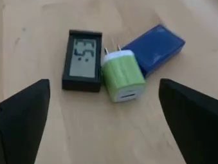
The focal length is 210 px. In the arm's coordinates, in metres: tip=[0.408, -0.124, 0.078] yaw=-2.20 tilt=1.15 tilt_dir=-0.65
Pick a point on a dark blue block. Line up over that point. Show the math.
Dark blue block: at (153, 49)
Going straight down, the gripper lands at: (93, 141)
Error right in the picture ≈ 0.060 m
Error up in the picture ≈ 0.079 m
Picture right, in the arm's axes = (cos(yaw), sin(yaw)) = (cos(-2.20), sin(-2.20)) = (-0.589, -0.808)
Picture up, in the arm's axes = (-sin(yaw), cos(yaw)) = (0.808, -0.589)
Move = error right × picture right + error up × picture up = 0.060 × (-0.589, -0.808) + 0.079 × (0.808, -0.589) = (0.028, -0.095) m
New position = tip + move = (0.408, -0.124) + (0.028, -0.095) = (0.436, -0.219) m
Length of the move = √(0.028² + (-0.095)²) = 0.099 m
Already lined up (within 0.02 m)? 0.099 ≥ 0.02, so no
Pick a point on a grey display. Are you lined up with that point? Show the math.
Grey display: at (82, 60)
Going straight down, the gripper lands at: (93, 141)
Error right in the picture ≈ -0.010 m
Error up in the picture ≈ 0.066 m
Picture right, in the arm's axes = (cos(yaw), sin(yaw)) = (cos(-2.20), sin(-2.20)) = (-0.589, -0.808)
Picture up, in the arm's axes = (-sin(yaw), cos(yaw)) = (0.808, -0.589)
Move = error right × picture right + error up × picture up = -0.010 × (-0.589, -0.808) + 0.066 × (0.808, -0.589) = (0.059, -0.031) m
New position = tip + move = (0.408, -0.124) + (0.059, -0.031) = (0.467, -0.155) m
Length of the move = √(0.059² + (-0.031)²) = 0.067 m
Lined up (within 0.02 m)? 0.067 ≥ 0.02, so no
